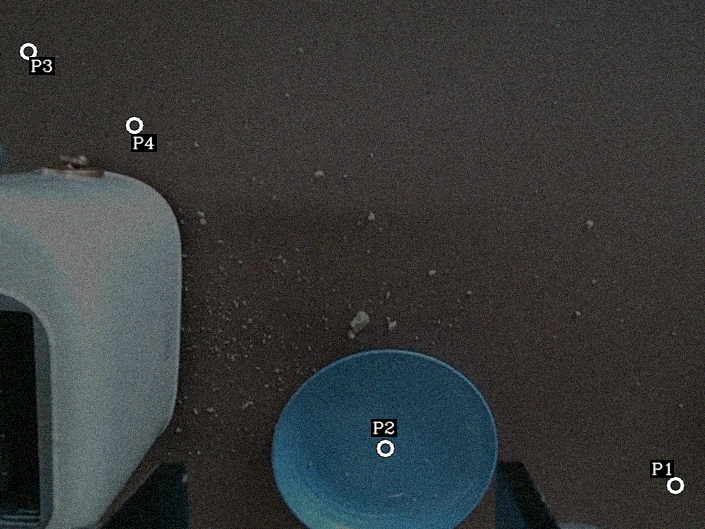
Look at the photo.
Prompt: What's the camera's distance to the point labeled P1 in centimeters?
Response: 49.3

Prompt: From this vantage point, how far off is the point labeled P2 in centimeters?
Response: 47.1

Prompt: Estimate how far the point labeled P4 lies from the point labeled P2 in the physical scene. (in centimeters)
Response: 34.3

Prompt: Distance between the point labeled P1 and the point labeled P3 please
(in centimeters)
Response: 67.8

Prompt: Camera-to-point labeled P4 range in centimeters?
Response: 41.1

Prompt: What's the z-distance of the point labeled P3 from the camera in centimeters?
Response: 39.9

